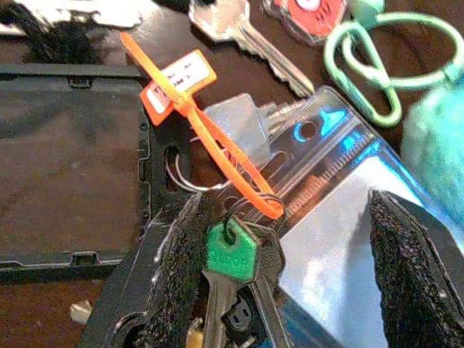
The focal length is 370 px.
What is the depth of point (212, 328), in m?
0.108
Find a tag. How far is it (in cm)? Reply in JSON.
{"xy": [189, 74], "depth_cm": 12.5}
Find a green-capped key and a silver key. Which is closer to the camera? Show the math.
Green-capped key: at (230, 258), depth: about 10.9 cm
Silver key: at (223, 20), depth: about 15.2 cm
Comparison: 10.9 < 15.2
Closer to the camera: green-capped key
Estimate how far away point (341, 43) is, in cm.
16.1
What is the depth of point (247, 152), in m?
0.131
